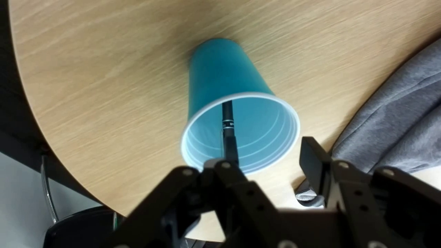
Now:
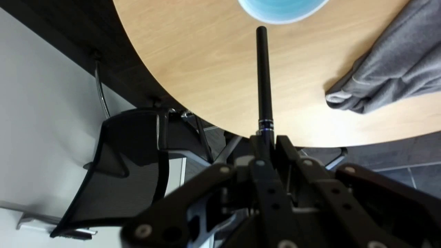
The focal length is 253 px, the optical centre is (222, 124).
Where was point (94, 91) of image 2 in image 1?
[38, 189]
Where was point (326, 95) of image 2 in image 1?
[295, 194]
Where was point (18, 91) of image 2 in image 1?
out of view
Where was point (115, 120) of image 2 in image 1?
[64, 225]
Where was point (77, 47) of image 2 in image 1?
[21, 143]
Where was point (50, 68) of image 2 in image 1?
out of view
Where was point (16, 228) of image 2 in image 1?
out of view
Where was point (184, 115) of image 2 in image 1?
hidden
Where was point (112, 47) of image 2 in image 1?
hidden
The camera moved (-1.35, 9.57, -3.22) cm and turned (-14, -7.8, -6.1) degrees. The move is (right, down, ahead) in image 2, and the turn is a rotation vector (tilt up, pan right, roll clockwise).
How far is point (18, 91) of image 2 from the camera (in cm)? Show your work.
Match in image 1: out of view, so can't triangulate
Depth ~ 100.1 cm
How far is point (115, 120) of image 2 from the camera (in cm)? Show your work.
Match in image 1: (64, 225)
Lens distortion: small
With the camera's turn undone = (64, 225) rotated by (14, 7.8, 6.1) degrees = (110, 141)
Disparity in y = 141 - 120 = 21 px
Pixels from centre = 141 - 124 = 17 px
Depth = (focal length * move down - pixels from centre * move ahead) / disparity = (253 * 9.57 - 17 * (-3.22)) / 21 = (2421.21 - (-54.74)) / 21 = 2475.95 / 21 = 117.9 cm
